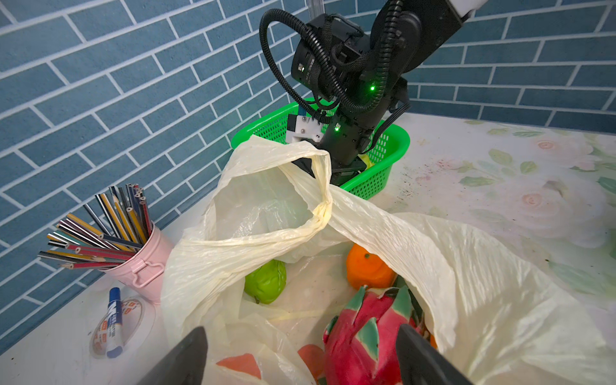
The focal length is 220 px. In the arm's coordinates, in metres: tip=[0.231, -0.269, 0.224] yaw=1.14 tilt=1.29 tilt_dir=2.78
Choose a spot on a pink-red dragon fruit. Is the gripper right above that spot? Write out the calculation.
Pink-red dragon fruit: at (363, 333)
Spot straight below the gripper: below the picture
Error right in the picture ≈ 0.035 m
Error up in the picture ≈ 0.039 m
Picture right, in the arm's axes = (cos(yaw), sin(yaw)) = (cos(1.14), sin(1.14)) = (0.418, 0.909)
Picture up, in the arm's axes = (-sin(yaw), cos(yaw)) = (-0.909, 0.418)
Move = error right * picture right + error up * picture up = 0.035 * (0.418, 0.909) + 0.039 * (-0.909, 0.418) = (-0.021, 0.048) m
Goal = tip + move = (0.231, -0.269) + (-0.021, 0.048) = (0.210, -0.221) m
Length of the move = sqrt((-0.021)^2 + 0.048^2) = 0.052 m
Lined up (within 0.02 m)? 0.052 >= 0.02, so no
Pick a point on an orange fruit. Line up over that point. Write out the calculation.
Orange fruit: at (368, 266)
Spot straight below the gripper: below the picture
Error right in the picture ≈ 0.061 m
Error up in the picture ≈ 0.129 m
Picture right, in the arm's axes = (cos(yaw), sin(yaw)) = (cos(1.14), sin(1.14)) = (0.418, 0.909)
Picture up, in the arm's axes = (-sin(yaw), cos(yaw)) = (-0.909, 0.418)
Move = error right * picture right + error up * picture up = 0.061 * (0.418, 0.909) + 0.129 * (-0.909, 0.418) = (-0.092, 0.109) m
Goal = tip + move = (0.231, -0.269) + (-0.092, 0.109) = (0.139, -0.160) m
Length of the move = sqrt((-0.092)^2 + 0.109^2) = 0.143 m
Lined up before the move (within 0.02 m)? 0.143 >= 0.02, so no
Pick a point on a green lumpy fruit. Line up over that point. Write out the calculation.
Green lumpy fruit: at (266, 281)
Spot straight below the gripper: below the picture
Error right in the picture ≈ -0.085 m
Error up in the picture ≈ 0.129 m
Picture right, in the arm's axes = (cos(yaw), sin(yaw)) = (cos(1.14), sin(1.14)) = (0.418, 0.909)
Picture up, in the arm's axes = (-sin(yaw), cos(yaw)) = (-0.909, 0.418)
Move = error right * picture right + error up * picture up = -0.085 * (0.418, 0.909) + 0.129 * (-0.909, 0.418) = (-0.153, -0.023) m
Goal = tip + move = (0.231, -0.269) + (-0.153, -0.023) = (0.078, -0.292) m
Length of the move = sqrt((-0.153)^2 + (-0.023)^2) = 0.155 m
Lined up before the move (within 0.02 m)? 0.155 >= 0.02, so no
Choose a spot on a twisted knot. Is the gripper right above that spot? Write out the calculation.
Twisted knot: at (325, 213)
Spot straight below the gripper: below the picture
Error right in the picture ≈ 0.018 m
Error up in the picture ≈ 0.092 m
Picture right, in the arm's axes = (cos(yaw), sin(yaw)) = (cos(1.14), sin(1.14)) = (0.418, 0.909)
Picture up, in the arm's axes = (-sin(yaw), cos(yaw)) = (-0.909, 0.418)
Move = error right * picture right + error up * picture up = 0.018 * (0.418, 0.909) + 0.092 * (-0.909, 0.418) = (-0.076, 0.055) m
Goal = tip + move = (0.231, -0.269) + (-0.076, 0.055) = (0.155, -0.214) m
Length of the move = sqrt((-0.076)^2 + 0.055^2) = 0.094 m
Lined up (within 0.02 m)? 0.094 >= 0.02, so no
